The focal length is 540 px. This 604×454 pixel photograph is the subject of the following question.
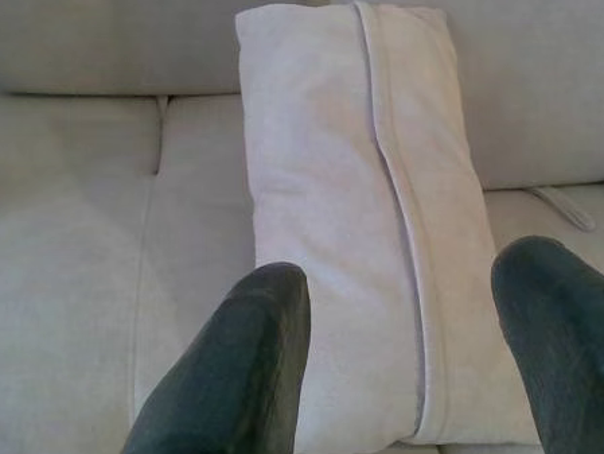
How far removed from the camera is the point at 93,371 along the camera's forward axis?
0.564 metres

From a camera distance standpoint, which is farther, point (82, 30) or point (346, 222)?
point (82, 30)

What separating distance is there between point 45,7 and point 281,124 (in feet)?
2.001

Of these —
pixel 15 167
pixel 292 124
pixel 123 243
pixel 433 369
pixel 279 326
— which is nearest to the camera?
pixel 279 326

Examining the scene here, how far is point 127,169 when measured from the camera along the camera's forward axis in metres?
0.865

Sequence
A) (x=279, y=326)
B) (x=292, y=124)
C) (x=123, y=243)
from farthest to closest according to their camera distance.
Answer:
1. (x=123, y=243)
2. (x=292, y=124)
3. (x=279, y=326)

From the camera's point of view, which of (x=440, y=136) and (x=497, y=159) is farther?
(x=497, y=159)

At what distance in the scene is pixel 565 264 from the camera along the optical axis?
3.33 inches

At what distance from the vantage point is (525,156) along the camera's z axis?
819 mm

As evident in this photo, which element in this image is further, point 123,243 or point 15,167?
point 15,167

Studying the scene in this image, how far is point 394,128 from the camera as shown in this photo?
55.7 cm

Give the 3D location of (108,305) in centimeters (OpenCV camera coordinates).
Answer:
(-21.7, 8.8, 63.2)

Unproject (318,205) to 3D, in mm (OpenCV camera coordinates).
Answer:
(15, -20, 523)

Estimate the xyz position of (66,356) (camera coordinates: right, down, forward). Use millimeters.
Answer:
(-239, 131, 576)

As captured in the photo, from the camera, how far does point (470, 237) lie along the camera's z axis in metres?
0.536

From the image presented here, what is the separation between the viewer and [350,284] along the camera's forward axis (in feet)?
1.576

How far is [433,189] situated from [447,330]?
14.5cm

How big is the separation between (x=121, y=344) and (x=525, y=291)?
560 mm

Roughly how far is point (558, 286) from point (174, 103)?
1.026 meters

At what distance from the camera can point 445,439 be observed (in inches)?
18.07

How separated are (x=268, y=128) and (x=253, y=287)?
1.701 feet

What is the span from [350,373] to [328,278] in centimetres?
8.5

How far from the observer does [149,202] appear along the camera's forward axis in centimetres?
80.1
